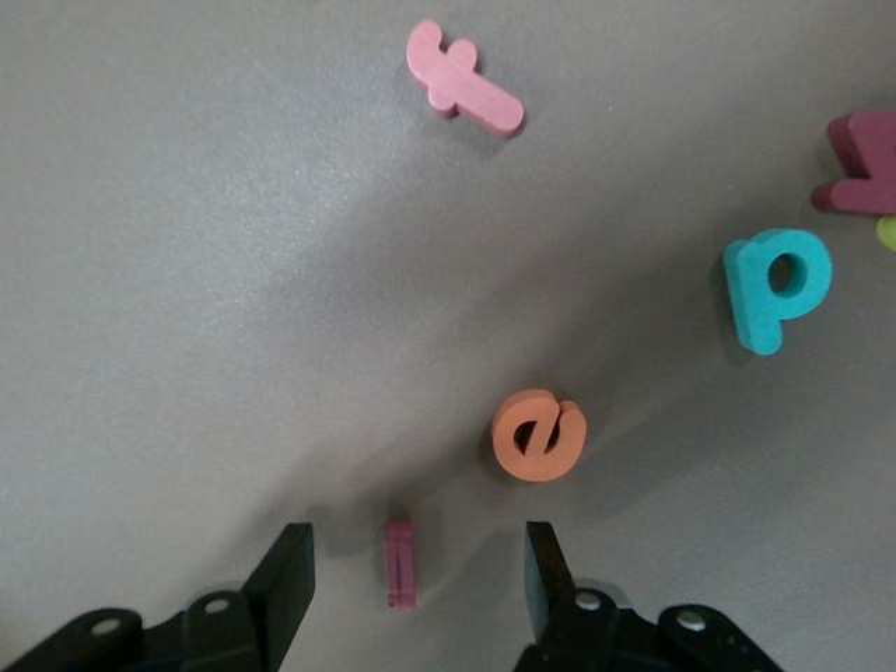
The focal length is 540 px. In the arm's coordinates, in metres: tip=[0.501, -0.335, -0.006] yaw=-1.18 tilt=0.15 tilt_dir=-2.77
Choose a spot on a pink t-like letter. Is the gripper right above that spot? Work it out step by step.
Pink t-like letter: pixel (465, 87)
Spot straight below the gripper: (418, 547)
Offset right in the image ≈ 0.016 m
Offset up in the image ≈ 0.129 m
Image right, in the arm's axes = (cos(yaw), sin(yaw)) = (cos(-1.18), sin(-1.18)) = (0.381, -0.925)
Image up, in the arm's axes = (-sin(yaw), cos(yaw)) = (0.925, 0.381)
Move = offset right · image right + offset up · image up = 0.016 · (0.381, -0.925) + 0.129 · (0.925, 0.381) = (0.125, 0.034) m
New position = tip + move = (0.501, -0.335) + (0.125, 0.034) = (0.626, -0.301) m
Distance to move = √(0.125² + 0.034²) = 0.130 m
Lined up (within 0.02 m)? 0.130 ≥ 0.02, so no
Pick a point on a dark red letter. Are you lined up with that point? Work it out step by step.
Dark red letter: pixel (861, 160)
Spot straight below the gripper: (418, 547)
Offset right in the image ≈ 0.117 m
Offset up in the image ≈ 0.110 m
Image right, in the arm's axes = (cos(yaw), sin(yaw)) = (cos(-1.18), sin(-1.18)) = (0.381, -0.925)
Image up, in the arm's axes = (-sin(yaw), cos(yaw)) = (0.925, 0.381)
Move = offset right · image right + offset up · image up = 0.117 · (0.381, -0.925) + 0.110 · (0.925, 0.381) = (0.146, -0.066) m
New position = tip + move = (0.501, -0.335) + (0.146, -0.066) = (0.647, -0.401) m
Distance to move = √(0.146² + (-0.066)²) = 0.160 m
Lined up (within 0.02 m)? 0.160 ≥ 0.02, so no
